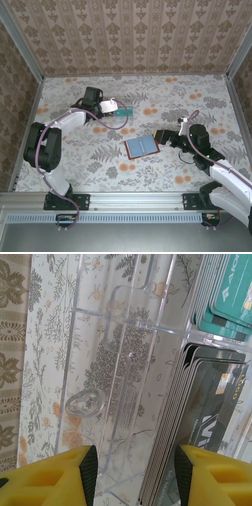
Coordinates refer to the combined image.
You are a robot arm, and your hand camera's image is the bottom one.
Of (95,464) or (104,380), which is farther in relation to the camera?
(104,380)

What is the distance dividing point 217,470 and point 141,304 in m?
0.15

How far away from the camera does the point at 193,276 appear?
6.04 inches

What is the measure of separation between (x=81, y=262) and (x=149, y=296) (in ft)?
0.35

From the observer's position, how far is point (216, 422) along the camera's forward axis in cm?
10.7

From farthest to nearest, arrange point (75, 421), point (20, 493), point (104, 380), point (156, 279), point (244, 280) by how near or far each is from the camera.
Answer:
point (75, 421)
point (104, 380)
point (156, 279)
point (244, 280)
point (20, 493)

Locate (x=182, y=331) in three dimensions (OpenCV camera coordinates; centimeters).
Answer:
(4.5, -3.9, 16.3)

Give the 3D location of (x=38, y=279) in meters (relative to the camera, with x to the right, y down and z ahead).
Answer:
(-0.122, -0.143, 0.290)

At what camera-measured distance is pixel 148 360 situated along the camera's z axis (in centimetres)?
18.6

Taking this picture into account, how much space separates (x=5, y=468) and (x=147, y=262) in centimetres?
48.0

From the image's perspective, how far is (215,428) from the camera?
10.9cm

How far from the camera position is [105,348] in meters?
0.22

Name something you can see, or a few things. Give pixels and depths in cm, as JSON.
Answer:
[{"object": "small knob", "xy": [84, 402], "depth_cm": 25.0}]

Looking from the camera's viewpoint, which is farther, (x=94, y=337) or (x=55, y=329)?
(x=55, y=329)

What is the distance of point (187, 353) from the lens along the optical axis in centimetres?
8.3

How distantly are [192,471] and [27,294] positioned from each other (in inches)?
14.96

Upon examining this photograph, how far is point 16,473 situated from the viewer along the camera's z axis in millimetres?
68

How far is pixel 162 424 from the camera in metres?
0.09
